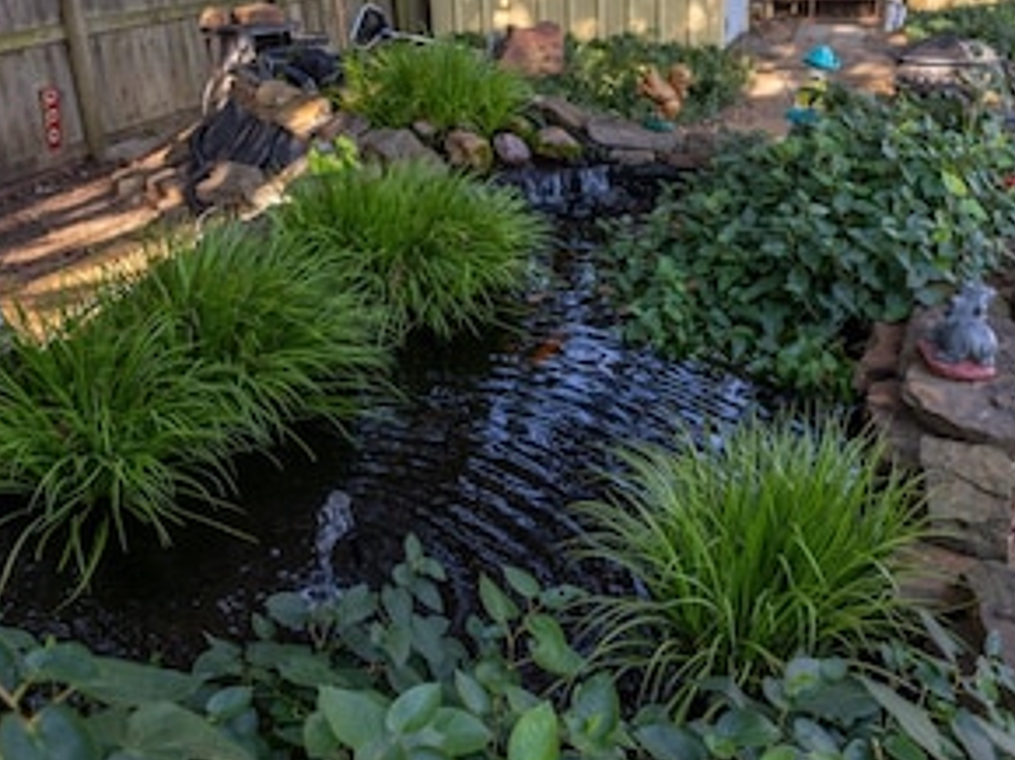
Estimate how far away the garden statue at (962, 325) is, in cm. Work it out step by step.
Edge pixels: (970, 280), (969, 382)
Physical size ≈ 30.7 cm
Apparent size = √((970 - 969)² + (382 - 280)²) = 102 px
Focal length ≈ 980 px
Depth = focal length × physical size / apparent size = 980 × 30.7 / 102 = 295.0 cm
